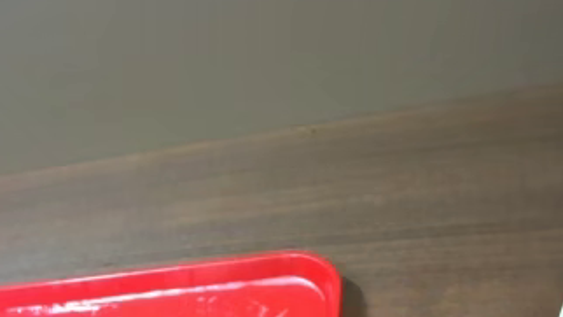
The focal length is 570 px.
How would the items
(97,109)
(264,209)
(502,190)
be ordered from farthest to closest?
(97,109) → (264,209) → (502,190)

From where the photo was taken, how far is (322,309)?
371 millimetres

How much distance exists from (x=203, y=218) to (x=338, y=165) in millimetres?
136

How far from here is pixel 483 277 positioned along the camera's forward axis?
0.362m

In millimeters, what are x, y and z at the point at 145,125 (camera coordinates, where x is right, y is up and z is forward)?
(-165, 41, 692)

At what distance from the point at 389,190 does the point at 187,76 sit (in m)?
0.285

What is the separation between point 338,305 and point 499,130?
264 mm

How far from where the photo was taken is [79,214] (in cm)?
60.2

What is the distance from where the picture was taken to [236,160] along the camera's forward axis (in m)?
0.615

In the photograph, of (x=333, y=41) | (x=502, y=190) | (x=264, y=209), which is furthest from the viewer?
(x=333, y=41)

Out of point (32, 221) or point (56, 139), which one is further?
point (56, 139)

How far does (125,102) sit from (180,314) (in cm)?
34.7

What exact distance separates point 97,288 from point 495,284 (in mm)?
296

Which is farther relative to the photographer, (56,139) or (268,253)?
(56,139)

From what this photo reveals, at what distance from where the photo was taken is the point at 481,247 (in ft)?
1.271

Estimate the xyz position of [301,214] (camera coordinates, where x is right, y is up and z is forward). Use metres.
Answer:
(0.017, -0.047, 0.484)

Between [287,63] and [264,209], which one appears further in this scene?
[287,63]

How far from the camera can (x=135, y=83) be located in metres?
0.665

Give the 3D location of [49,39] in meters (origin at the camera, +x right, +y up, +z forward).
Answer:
(-0.270, 0.139, 0.657)

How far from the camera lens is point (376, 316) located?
357 millimetres

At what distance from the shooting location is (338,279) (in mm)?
372

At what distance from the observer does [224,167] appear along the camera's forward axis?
24.01 inches

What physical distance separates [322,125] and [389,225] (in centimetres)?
21.8
